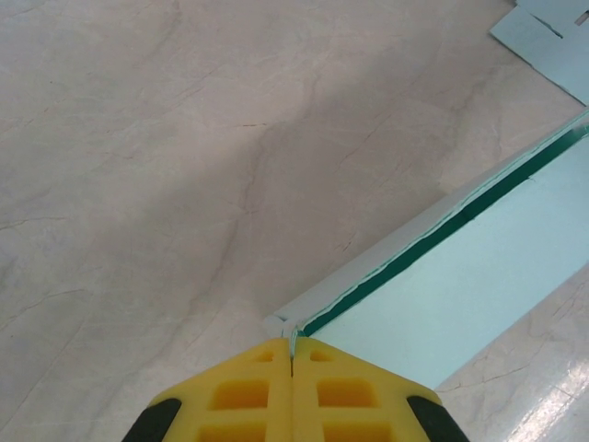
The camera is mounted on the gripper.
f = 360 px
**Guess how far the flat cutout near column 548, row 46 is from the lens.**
28.5cm.

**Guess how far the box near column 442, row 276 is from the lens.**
12.0cm.

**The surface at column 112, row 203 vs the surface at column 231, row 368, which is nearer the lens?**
The surface at column 231, row 368.

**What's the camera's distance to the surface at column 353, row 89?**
27.8cm.

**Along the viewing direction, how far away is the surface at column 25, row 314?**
23.4cm.

